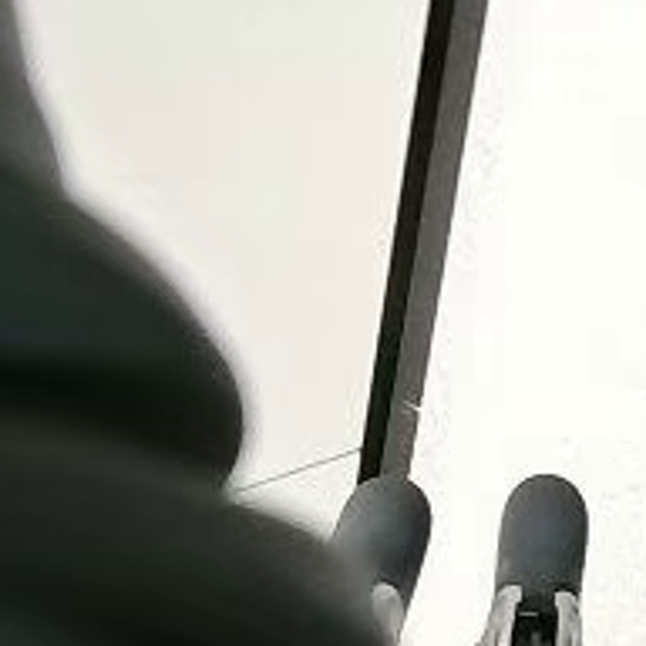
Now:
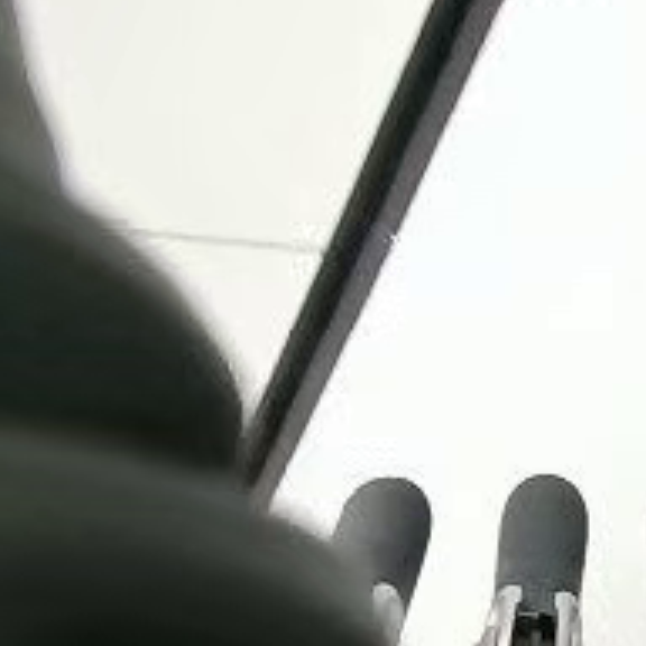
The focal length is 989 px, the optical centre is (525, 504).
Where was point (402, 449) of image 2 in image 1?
hidden
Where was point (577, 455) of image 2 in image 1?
out of view
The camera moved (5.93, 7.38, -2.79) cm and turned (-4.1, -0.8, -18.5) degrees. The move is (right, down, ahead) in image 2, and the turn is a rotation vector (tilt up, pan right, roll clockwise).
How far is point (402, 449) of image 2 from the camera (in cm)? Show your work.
In image 1: hidden, so can't triangulate
Estimated depth ~ 75.6 cm
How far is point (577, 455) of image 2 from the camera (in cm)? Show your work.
In image 1: out of view, so can't triangulate
Estimated depth ~ 67.4 cm
